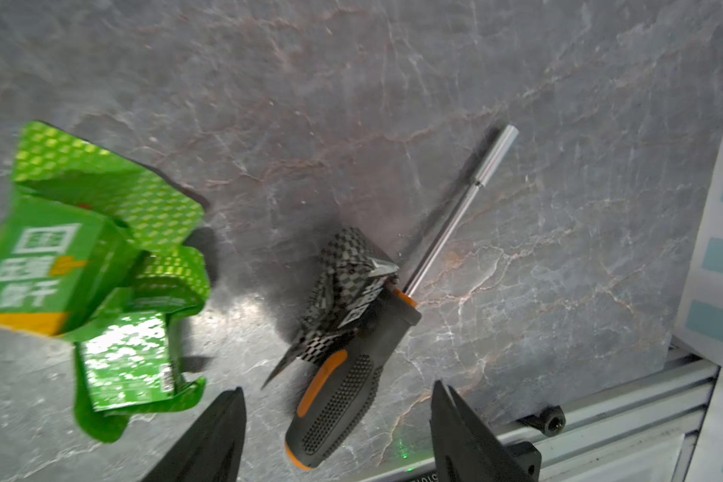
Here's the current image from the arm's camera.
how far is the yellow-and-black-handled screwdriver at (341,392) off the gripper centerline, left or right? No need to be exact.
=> 3 mm right
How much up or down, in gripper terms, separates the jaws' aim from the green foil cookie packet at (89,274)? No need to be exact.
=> 36 mm up
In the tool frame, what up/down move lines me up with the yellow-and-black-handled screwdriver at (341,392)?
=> 33 mm down
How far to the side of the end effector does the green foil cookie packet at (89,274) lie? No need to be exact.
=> 85 mm left
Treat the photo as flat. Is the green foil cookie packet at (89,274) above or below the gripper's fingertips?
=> above
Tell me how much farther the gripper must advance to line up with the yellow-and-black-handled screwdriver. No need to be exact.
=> 34 mm
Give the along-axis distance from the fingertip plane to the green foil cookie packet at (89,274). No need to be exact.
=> 22 mm
